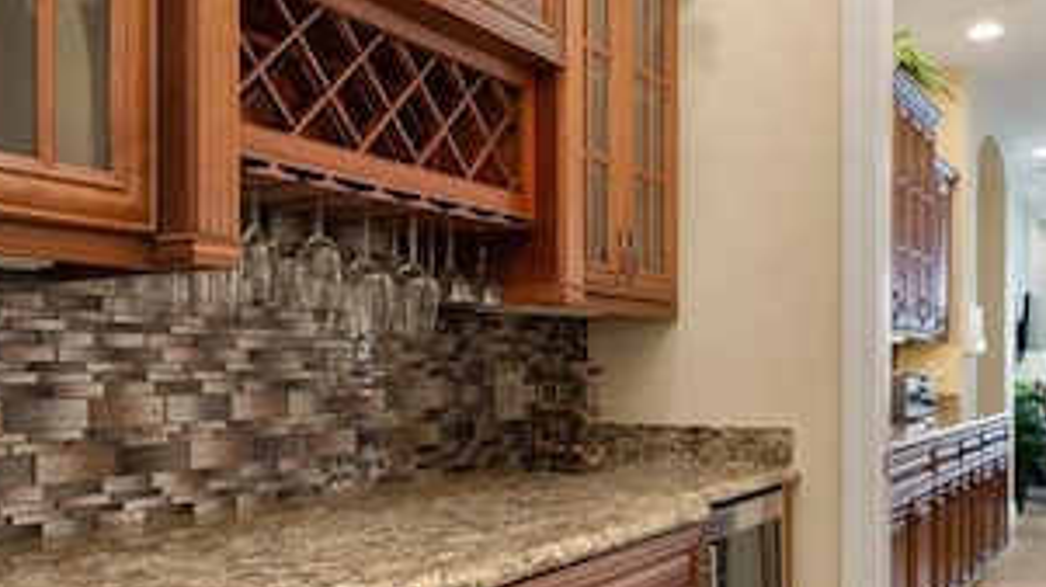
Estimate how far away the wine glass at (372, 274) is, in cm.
205.1
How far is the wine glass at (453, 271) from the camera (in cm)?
224.8
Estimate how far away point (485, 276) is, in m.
2.32
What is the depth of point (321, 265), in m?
1.92
